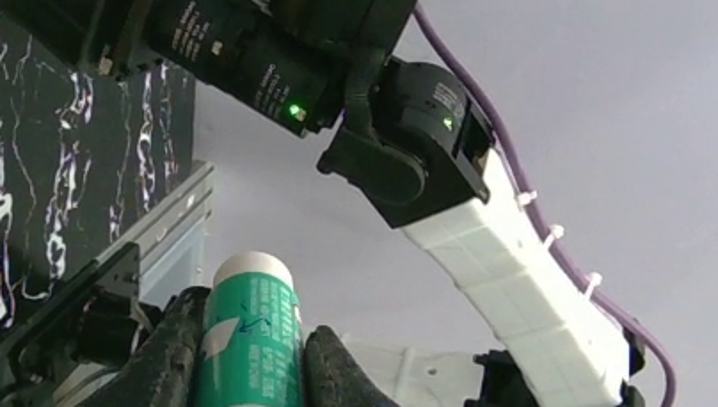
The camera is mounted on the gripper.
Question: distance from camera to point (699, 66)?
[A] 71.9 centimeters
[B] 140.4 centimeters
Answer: [A]

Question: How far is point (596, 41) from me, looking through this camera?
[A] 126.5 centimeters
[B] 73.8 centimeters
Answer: [B]

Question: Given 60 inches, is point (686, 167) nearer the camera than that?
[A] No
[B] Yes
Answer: [B]

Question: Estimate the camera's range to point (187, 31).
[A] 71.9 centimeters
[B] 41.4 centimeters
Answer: [B]

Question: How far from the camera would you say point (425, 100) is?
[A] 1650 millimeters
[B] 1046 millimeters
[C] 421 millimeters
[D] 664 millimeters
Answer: [C]

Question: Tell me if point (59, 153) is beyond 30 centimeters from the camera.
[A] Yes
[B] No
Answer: [A]

